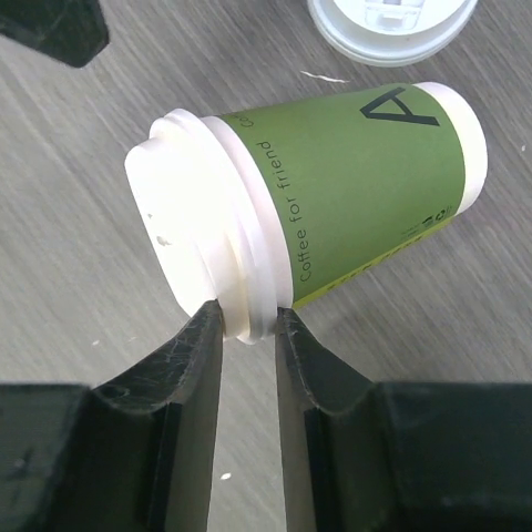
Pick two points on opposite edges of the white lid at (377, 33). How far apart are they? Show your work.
Physical size ≈ 6.8 cm
Opposite edges: (323, 33), (457, 33)
Size in the image = 457 - 323 = 134 px
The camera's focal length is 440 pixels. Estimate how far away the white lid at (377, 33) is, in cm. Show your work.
Depth = focal length × physical size / size in the image = 440 × 6.8 / 134 = 22.3 cm
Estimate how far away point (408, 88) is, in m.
0.167
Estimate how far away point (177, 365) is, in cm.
9.1
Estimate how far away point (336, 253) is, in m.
0.143
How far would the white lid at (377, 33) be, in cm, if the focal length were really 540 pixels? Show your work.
Depth = focal length × physical size / size in the image = 540 × 6.8 / 134 = 27.4 cm
